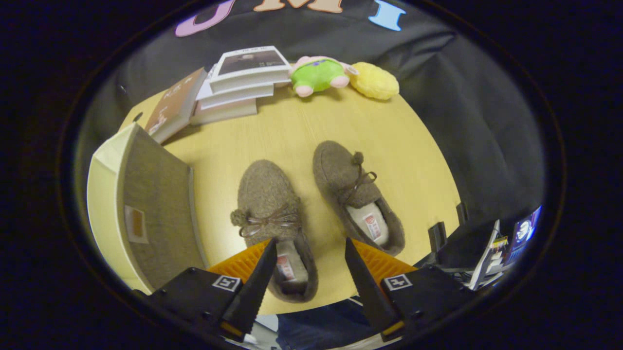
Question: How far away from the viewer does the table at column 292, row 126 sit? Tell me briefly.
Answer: About 321 millimeters from the camera.

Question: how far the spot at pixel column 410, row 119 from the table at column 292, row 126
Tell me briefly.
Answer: Looks like 397 millimeters.

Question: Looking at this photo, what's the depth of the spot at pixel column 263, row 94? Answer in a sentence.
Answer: That's 283 millimeters.

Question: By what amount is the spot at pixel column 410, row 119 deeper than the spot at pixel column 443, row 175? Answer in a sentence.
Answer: It's 66 millimeters deeper.

